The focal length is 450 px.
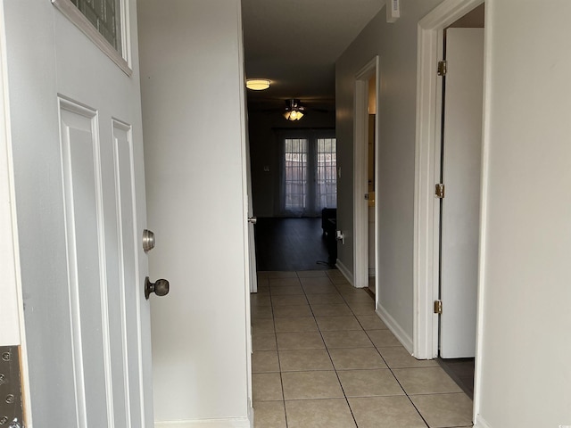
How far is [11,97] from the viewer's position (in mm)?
493

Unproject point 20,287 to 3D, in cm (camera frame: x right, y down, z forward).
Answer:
(-30, 8, 51)

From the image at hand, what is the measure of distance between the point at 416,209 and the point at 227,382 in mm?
1539

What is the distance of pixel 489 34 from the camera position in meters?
1.87

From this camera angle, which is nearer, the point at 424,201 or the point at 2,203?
the point at 2,203

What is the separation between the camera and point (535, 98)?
62.1 inches

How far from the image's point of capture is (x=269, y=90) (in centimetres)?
761

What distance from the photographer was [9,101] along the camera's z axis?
490 millimetres

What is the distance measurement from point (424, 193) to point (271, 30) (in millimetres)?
2195

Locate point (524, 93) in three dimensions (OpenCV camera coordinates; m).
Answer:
(0.88, -0.44, 1.64)

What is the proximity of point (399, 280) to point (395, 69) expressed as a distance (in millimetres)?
1497

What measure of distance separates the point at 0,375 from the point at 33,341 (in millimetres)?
47

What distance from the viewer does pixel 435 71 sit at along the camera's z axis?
266cm

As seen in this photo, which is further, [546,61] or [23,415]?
[546,61]

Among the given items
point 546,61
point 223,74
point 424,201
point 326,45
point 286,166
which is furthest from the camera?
point 286,166

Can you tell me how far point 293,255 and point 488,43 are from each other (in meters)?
4.76

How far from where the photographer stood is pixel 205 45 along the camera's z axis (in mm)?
1850

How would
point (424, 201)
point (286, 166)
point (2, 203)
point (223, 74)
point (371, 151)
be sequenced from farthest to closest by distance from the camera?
1. point (286, 166)
2. point (371, 151)
3. point (424, 201)
4. point (223, 74)
5. point (2, 203)

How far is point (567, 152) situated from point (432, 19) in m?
1.37

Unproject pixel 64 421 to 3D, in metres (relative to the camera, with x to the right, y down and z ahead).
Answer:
(-0.31, 0.29, 0.63)

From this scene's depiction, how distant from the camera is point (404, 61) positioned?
2.95 m

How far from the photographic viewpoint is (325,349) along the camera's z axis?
120 inches

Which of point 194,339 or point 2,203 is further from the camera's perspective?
point 194,339
